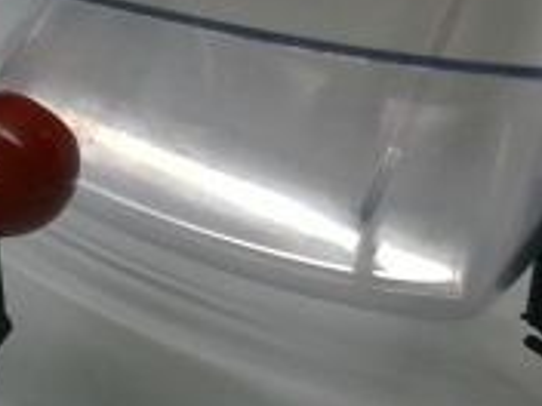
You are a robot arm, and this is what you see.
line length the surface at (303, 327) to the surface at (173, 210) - 1.3 inches
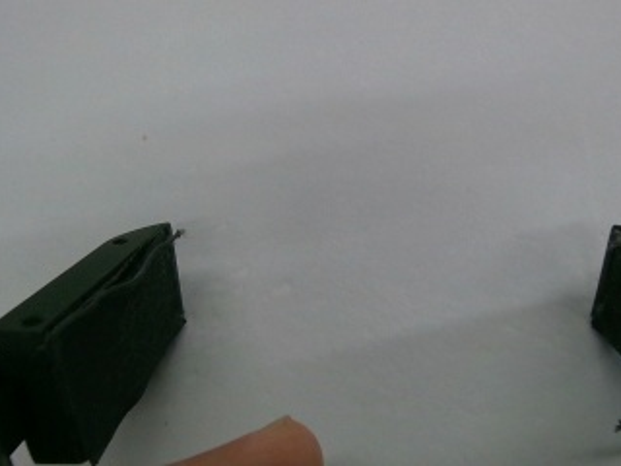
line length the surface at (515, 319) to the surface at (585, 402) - 0.9 inches
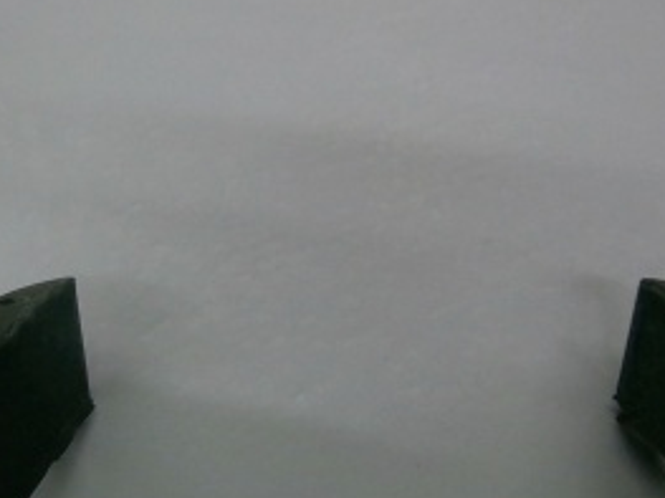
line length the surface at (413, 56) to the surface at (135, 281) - 3.6 inches
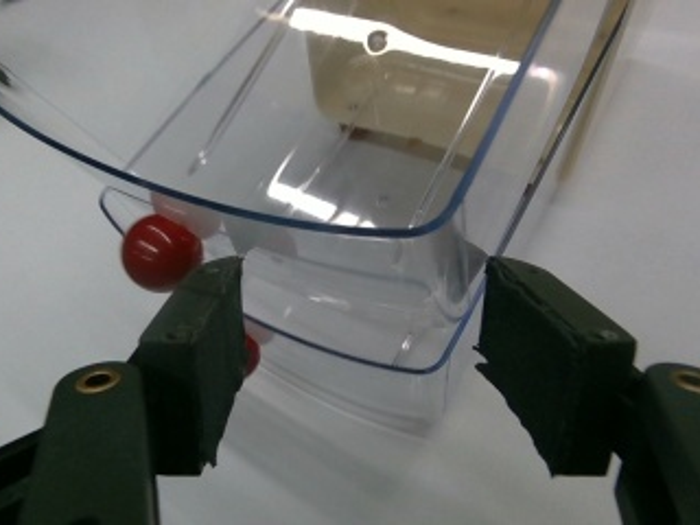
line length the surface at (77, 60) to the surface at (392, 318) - 13.6 inches
